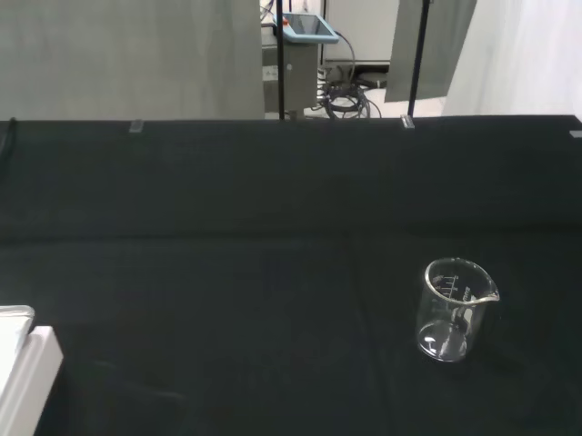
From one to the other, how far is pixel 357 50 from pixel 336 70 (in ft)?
0.44

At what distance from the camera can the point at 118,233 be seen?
78.0cm

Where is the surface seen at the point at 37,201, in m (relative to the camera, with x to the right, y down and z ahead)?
(-0.382, -0.026, 0.837)

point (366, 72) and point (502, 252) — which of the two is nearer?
point (502, 252)

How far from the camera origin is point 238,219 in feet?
2.65

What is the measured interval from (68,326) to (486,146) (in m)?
0.72

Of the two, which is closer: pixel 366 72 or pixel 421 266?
pixel 421 266

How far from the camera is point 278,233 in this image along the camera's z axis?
78.2cm

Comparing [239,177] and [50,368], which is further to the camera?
[239,177]

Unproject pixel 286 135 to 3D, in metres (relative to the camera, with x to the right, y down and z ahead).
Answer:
(-0.012, -0.150, 0.998)

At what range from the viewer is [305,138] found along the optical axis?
989 mm

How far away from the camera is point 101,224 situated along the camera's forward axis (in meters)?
0.80

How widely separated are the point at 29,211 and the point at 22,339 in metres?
0.33

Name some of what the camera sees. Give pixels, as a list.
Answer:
- beaker (452, 310)

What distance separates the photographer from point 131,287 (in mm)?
697

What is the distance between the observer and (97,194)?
0.85 meters

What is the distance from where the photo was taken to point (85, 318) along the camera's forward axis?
65.8cm

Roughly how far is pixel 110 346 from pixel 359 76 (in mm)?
2287
